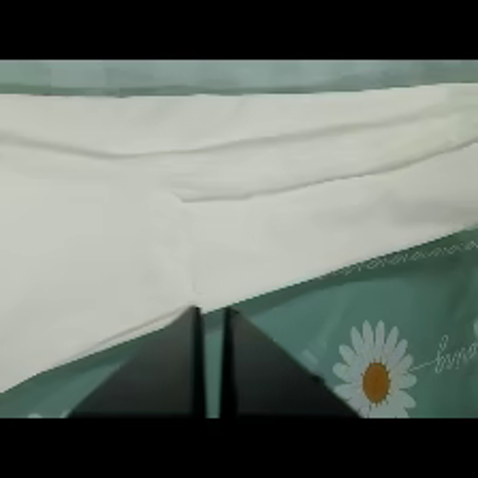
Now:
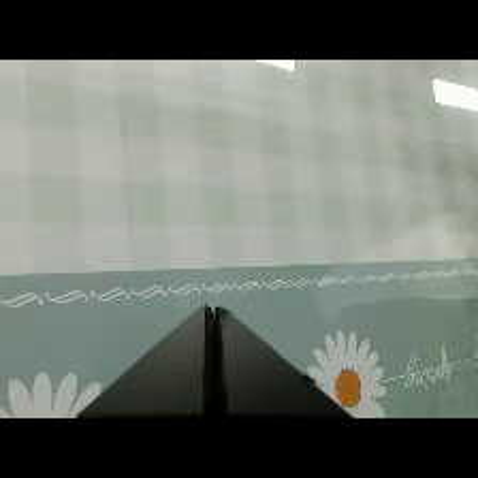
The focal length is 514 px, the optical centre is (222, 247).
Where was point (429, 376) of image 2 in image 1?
[461, 357]
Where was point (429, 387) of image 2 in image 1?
[461, 368]
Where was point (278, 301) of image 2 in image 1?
[299, 298]
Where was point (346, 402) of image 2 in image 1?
[374, 397]
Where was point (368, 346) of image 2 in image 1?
[396, 335]
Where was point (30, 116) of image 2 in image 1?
out of view
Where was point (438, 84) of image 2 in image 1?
out of view
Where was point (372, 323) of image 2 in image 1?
[400, 308]
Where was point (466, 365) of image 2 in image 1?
out of view
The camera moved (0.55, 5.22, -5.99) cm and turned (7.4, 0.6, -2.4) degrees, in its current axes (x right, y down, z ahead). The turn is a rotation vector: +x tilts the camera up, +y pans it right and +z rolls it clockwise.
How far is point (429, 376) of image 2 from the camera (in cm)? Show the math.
Same point in image 1: (461, 357)
Lens distortion: small
Without the rotation = (461, 357) rotated by (-7.4, -0.6, 2.4) degrees = (457, 438)
Disparity in y = 438 - 376 = 62 px
Pixels from centre = 438 - 247 = 191 px
Depth = (focal length × move down - pixels from centre × move ahead) / disparity = (514 × 5.22 - 191 × (-5.99)) / 62 = (2683.08 - (-1144.09)) / 62 = 3827.17 / 62 = 61.7 cm
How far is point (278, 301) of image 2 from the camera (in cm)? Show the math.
Same point in image 1: (299, 298)
Lens distortion: small
Without the rotation = (299, 298) rotated by (-7.4, -0.6, 2.4) degrees = (291, 369)
Disparity in y = 369 - 301 = 68 px
Pixels from centre = 369 - 247 = 122 px
Depth = (focal length × move down - pixels from centre × move ahead) / disparity = (514 × 5.22 - 122 × (-5.99)) / 68 = (2683.08 - (-730.78)) / 68 = 3413.86 / 68 = 50.2 cm
